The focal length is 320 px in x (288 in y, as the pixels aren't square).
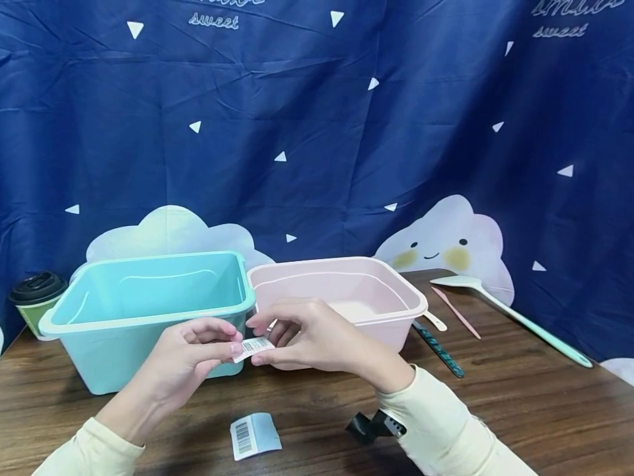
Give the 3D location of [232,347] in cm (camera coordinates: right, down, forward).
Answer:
(-9.2, 13.4, 33.8)

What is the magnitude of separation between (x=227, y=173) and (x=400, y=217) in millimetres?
387

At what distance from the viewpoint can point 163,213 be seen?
589mm

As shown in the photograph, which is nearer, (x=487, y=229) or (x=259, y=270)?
(x=259, y=270)

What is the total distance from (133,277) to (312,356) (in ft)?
1.381

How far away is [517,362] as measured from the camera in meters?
0.592

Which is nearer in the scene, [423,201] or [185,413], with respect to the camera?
[185,413]

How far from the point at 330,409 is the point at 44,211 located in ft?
2.048

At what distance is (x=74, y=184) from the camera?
525 millimetres

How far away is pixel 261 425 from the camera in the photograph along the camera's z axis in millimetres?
427

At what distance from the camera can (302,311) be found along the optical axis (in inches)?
13.30

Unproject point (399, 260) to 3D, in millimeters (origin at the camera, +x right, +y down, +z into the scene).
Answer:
(209, 64, 851)

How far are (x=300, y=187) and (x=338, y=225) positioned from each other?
0.130 metres

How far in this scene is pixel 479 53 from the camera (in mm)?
601

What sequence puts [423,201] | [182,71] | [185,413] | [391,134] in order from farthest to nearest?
[423,201] > [391,134] > [182,71] > [185,413]

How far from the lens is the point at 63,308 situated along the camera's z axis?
1.366ft

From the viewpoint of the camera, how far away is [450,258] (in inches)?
34.81

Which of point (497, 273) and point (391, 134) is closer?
point (391, 134)

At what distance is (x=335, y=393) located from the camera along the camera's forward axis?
19.41 inches

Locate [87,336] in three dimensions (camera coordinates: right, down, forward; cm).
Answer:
(-30.7, 14.7, 38.4)

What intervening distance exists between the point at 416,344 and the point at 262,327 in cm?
35.3

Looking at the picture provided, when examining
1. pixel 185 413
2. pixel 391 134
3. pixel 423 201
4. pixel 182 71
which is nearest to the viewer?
pixel 185 413

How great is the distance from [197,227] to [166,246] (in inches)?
3.04
